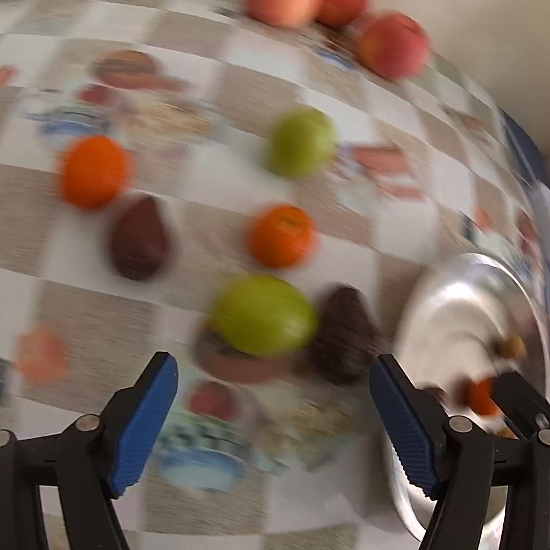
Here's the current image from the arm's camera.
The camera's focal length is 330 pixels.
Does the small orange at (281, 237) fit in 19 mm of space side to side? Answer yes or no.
No.

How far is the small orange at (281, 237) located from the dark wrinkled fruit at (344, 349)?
65 mm.

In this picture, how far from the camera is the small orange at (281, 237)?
167 mm.

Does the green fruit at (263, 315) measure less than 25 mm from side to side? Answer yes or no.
No.

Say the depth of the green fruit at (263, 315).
146 mm.

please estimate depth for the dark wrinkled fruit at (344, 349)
159 mm.

